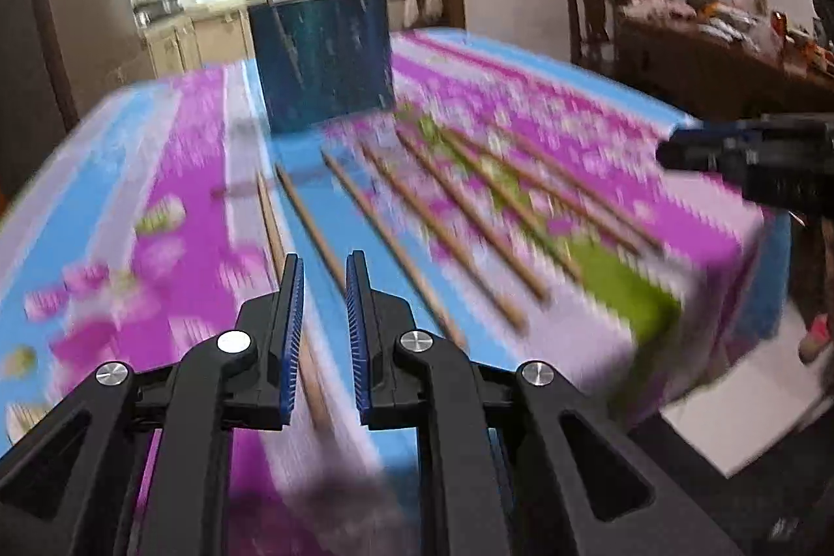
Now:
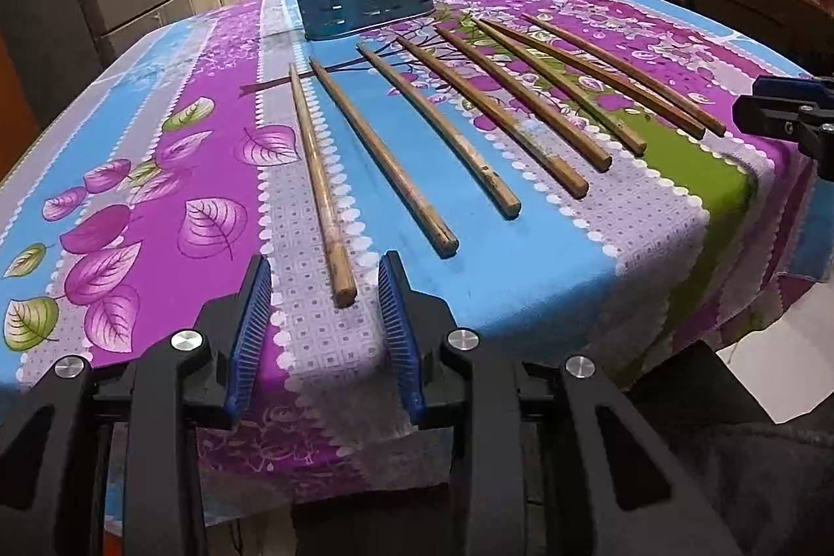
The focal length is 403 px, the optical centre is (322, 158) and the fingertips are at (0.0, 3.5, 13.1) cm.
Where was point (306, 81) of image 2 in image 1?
[274, 195]
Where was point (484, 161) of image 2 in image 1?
[440, 300]
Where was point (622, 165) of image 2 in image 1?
[562, 301]
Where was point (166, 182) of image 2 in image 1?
[147, 300]
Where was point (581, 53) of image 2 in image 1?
[534, 167]
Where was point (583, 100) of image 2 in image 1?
[533, 225]
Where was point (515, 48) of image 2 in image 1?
[472, 162]
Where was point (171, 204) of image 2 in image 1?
[155, 330]
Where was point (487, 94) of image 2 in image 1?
[444, 220]
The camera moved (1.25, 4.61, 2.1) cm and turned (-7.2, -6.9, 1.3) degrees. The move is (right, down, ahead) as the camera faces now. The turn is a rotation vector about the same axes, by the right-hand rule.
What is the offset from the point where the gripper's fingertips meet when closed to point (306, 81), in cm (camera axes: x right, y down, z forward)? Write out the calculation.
Match in image 1: (274, 195)
Lens distortion: small
Without the rotation = (274, 195) rotated by (7.2, 6.9, -1.3) degrees = (323, 145)
Disparity in y = 145 - 81 = 64 px
Pixels from centre = 145 - 158 = -13 px
Depth = (focal length · move down - pixels from centre · move ahead) / disparity = (403 · 4.61 - (-13) · 2.1) / 64 = (1857.83 - (-27.3)) / 64 = 1885.13 / 64 = 29.5 cm
Right of the camera ≈ -1.2 cm
Down from the camera ≈ -5.8 cm
From the fingertips = (right, down, depth) - fingertips = (-1.2, -5.8, 29.5) - (0.0, 3.5, 13.1) = (-1.2, -9.3, 16.4) cm
Between the fingers? no
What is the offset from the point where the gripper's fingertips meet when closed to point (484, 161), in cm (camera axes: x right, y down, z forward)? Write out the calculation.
Match in image 1: (440, 300)
Lens distortion: too large to triangulate
Depth by eye ≈ 16.4 cm
Right of the camera ≈ 7.0 cm
Down from the camera ≈ 0.1 cm
From the fingertips = (right, down, depth) - fingertips = (7.0, 0.1, 16.4) - (0.0, 3.5, 13.1) = (7.0, -3.4, 3.3) cm
Between the fingers? no
